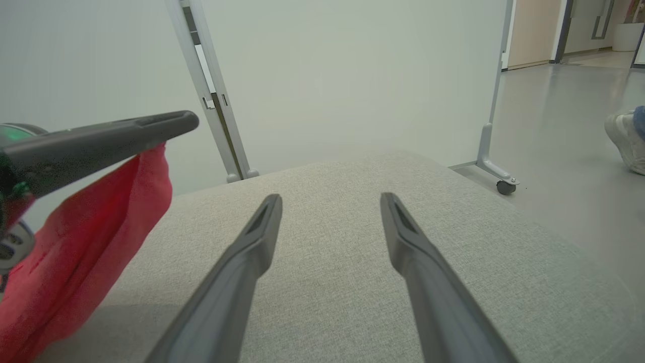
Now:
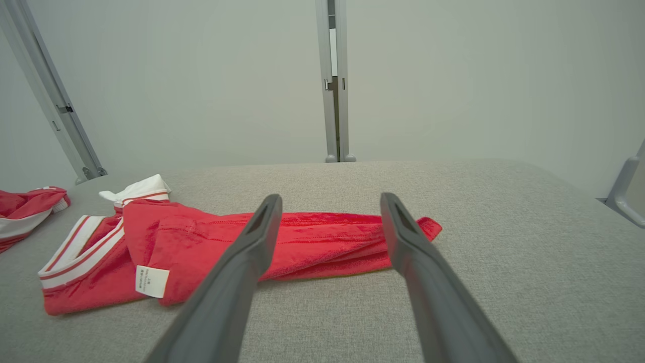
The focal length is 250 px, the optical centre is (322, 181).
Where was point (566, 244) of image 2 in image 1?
[417, 218]
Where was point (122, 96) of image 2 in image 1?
out of view
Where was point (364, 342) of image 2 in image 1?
out of view
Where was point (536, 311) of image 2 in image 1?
[390, 290]
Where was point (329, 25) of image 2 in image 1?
[194, 41]
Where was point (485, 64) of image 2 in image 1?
[352, 65]
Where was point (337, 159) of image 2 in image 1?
[240, 176]
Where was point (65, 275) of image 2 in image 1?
out of view
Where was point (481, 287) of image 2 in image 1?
[345, 282]
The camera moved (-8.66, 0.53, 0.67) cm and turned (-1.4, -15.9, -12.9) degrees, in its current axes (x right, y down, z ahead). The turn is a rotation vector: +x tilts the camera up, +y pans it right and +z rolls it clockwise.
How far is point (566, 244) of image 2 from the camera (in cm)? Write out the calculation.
Same point in image 1: (417, 218)
Lens distortion: too large to triangulate
Estimated depth ≈ 28.3 cm
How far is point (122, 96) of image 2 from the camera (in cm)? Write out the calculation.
Same point in image 1: out of view, so can't triangulate
Estimated depth ≈ 88.8 cm
